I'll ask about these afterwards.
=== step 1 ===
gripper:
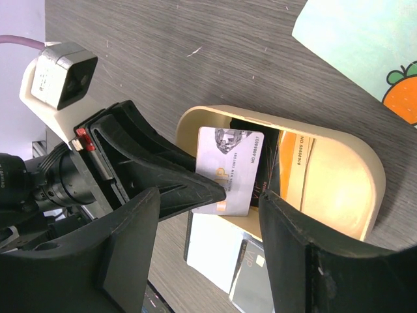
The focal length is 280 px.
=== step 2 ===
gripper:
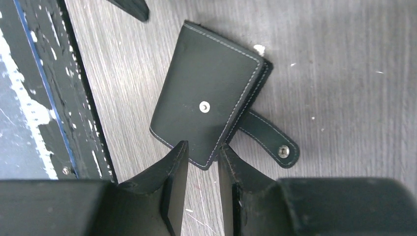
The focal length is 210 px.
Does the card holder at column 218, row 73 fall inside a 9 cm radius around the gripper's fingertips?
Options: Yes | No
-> Yes
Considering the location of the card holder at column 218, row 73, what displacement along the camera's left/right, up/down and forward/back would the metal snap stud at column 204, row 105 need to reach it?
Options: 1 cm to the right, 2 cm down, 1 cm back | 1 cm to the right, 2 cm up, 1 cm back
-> 1 cm to the right, 2 cm up, 1 cm back
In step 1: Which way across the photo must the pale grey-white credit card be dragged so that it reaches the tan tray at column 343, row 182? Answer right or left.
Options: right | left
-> right
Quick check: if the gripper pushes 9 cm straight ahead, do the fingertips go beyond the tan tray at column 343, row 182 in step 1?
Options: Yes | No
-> Yes
